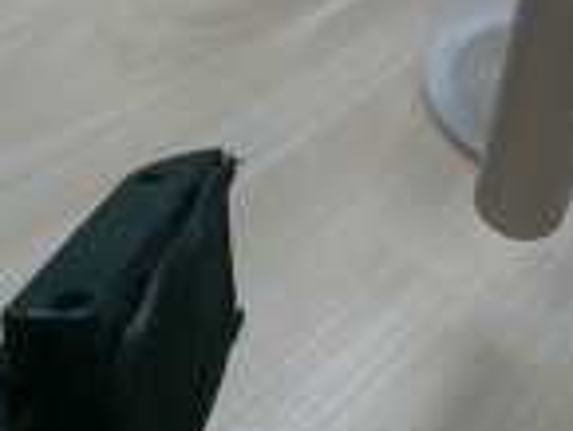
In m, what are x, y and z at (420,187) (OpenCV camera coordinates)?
(0.032, -0.006, 0.197)

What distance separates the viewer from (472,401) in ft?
0.532

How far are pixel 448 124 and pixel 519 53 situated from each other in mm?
72

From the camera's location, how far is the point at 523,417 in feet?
0.525

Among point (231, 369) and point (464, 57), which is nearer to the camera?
point (231, 369)

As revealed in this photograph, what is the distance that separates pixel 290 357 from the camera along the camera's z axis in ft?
0.557

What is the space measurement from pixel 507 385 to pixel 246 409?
50 millimetres

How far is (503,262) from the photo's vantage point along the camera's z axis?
18.3 centimetres

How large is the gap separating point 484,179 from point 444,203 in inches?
1.58

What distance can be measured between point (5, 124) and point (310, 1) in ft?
0.288

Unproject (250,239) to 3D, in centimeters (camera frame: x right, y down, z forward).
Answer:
(-0.7, 0.5, 18.8)

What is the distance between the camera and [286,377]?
0.167 meters

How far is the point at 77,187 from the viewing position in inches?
7.79

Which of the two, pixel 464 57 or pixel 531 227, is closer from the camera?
pixel 531 227

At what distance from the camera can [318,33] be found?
0.769 ft

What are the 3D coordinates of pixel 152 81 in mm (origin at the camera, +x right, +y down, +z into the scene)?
(-33, -34, 221)

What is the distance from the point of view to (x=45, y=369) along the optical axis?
0.234ft

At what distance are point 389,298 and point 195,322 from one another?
95mm

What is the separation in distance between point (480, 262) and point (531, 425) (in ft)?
0.125

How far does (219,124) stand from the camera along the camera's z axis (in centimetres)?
21.1
